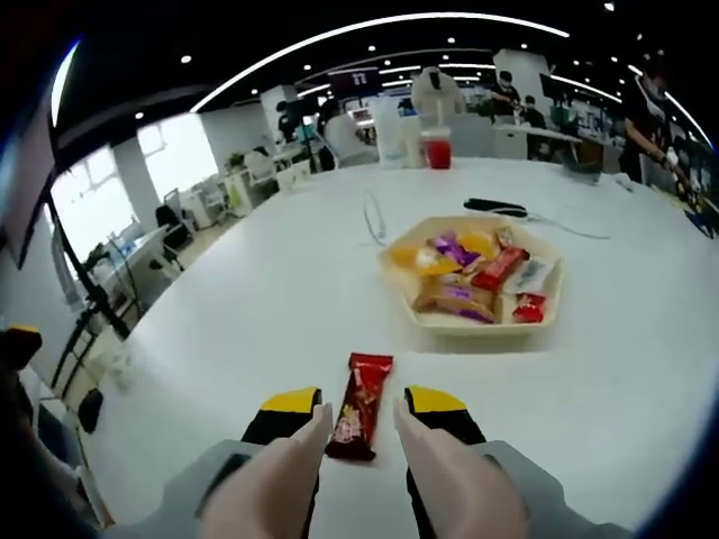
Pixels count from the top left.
The pale matt tray at x=399, y=259 sits 11.0 inches from the camera.
The estimated distance from the snack bar at x=360, y=421 to the pale matt tray at x=399, y=259 is 7.4 inches.
The segment joining the packets at x=478, y=279 and pixel x=287, y=334 has a length of 8.5 inches.
Pixel x=376, y=219 sits 16.9 inches from the camera.
From the camera's viewpoint, the closer of the snack bar at x=360, y=421 and the packets at x=478, y=279 is the snack bar.
The distance from the camera to pixel x=287, y=334 comes out to 9.8 inches.
distance from pixel x=262, y=263 to pixel x=382, y=362 is roughly 11.8 inches
The Euclidean distance from pixel x=421, y=345 to pixel x=376, y=219 measures 11.1 inches.
